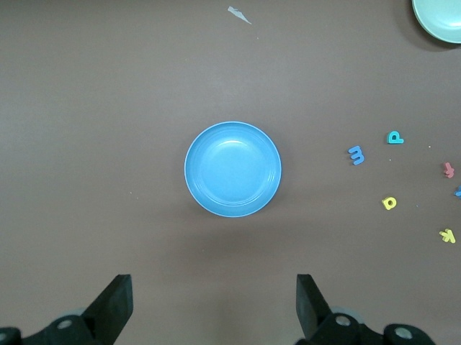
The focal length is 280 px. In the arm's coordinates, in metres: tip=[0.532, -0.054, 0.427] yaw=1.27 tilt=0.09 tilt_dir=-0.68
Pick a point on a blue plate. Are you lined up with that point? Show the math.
Blue plate: pixel (233, 165)
Where the gripper would land: (234, 170)
Gap right in the picture ≈ -0.003 m
Gap up in the picture ≈ 0.010 m
Picture right, in the arm's axes = (cos(yaw), sin(yaw)) = (cos(1.27), sin(1.27)) = (0.296, 0.955)
Picture up, in the arm's axes = (-sin(yaw), cos(yaw)) = (-0.955, 0.296)
Move = gap right × picture right + gap up × picture up = -0.003 × (0.296, 0.955) + 0.010 × (-0.955, 0.296) = (-0.010, 0.000) m
New position = tip + move = (0.532, -0.054) + (-0.010, 0.000) = (0.522, -0.054) m
Length of the move = √((-0.010)² + 0.000²) = 0.010 m
Lined up (within 0.02 m)? 0.010 < 0.02, so yes
